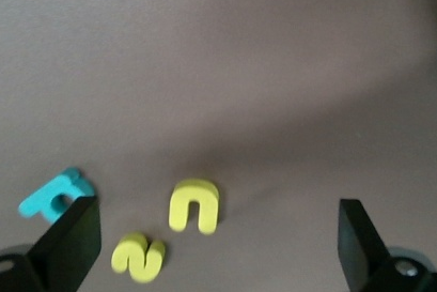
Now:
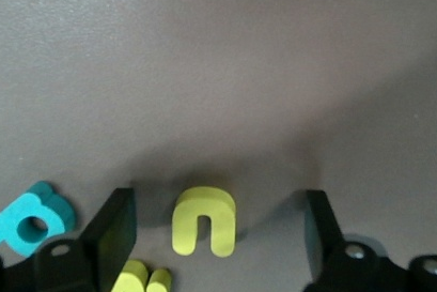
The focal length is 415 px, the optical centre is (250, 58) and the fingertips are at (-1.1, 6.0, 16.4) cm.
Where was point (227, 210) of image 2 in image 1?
[212, 198]
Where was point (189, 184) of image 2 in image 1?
[185, 175]
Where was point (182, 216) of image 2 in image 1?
[177, 201]
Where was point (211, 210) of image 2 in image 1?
[200, 197]
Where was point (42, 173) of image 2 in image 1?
[72, 161]
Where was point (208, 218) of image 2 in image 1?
[197, 203]
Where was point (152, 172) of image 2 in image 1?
[157, 163]
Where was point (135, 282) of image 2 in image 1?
[137, 249]
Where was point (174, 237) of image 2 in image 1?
[170, 217]
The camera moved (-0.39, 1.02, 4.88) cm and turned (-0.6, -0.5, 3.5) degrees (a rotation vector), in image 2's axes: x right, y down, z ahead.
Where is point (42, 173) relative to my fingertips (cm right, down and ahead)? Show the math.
Match in image 1: (72, 161)
Lens distortion: small
Corrected for the turn = (72, 161) rotated by (0.6, 0.5, -3.5) degrees = (83, 167)
Shift in x = 83 - 42 = 41 px
Pixels from centre = 83 - 250 = -167 px
Depth = (focal length * move right - pixels from centre * move ahead) / shift = (415 * (-0.39) - (-167) * 4.88) / 41 = (-161.85 - (-814.96)) / 41 = 653.11 / 41 = 15.9 cm
Right of the camera: about -8.1 cm
Down from the camera: about 4.5 cm
From the fingertips = (right, down, depth) - fingertips = (-8.1, 4.5, 15.9) - (-1.1, 6.0, 16.4) = (-7.0, -1.5, -0.5) cm
Between the fingers? no
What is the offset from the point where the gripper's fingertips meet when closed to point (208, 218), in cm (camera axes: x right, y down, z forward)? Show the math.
Match in image 1: (197, 203)
Lens distortion: small
Corrected for the turn = (197, 203) rotated by (0.6, 0.5, -3.5) degrees = (210, 201)
Shift in y = 201 - 218 = -17 px
Pixels from centre = 201 - 58 = 143 px
Depth = (focal length * move down - pixels from centre * move ahead) / shift = (415 * 1.02 - 143 * 4.88) / (-17) = (423.3 - 697.84) / (-17) = -274.54 / (-17) = 16.1 cm
Right of the camera = (x - centre x) * depth / focal length = (208 - 250) * 16.1 / 415 = -1.6 cm
Down from the camera = (y - centre y) * depth / focal length = (218 - 58) * 16.1 / 415 = 6.2 cm
From the fingertips = (right, down, depth) - fingertips = (-1.6, 6.2, 16.1) - (-1.1, 6.0, 16.4) = (-0.5, 0.2, -0.3) cm
Between the fingers? yes
